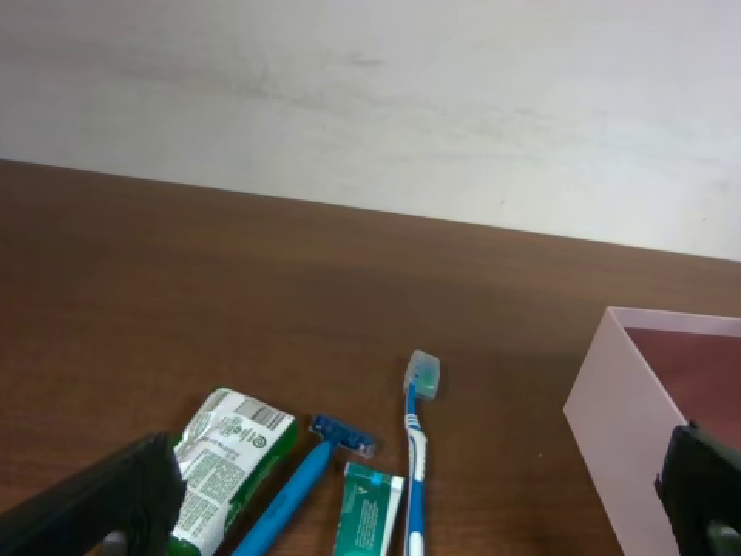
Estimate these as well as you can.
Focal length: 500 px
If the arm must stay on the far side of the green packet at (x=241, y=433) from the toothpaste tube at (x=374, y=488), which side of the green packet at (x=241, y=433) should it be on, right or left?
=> left
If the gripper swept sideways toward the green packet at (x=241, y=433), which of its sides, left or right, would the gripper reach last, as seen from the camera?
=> left
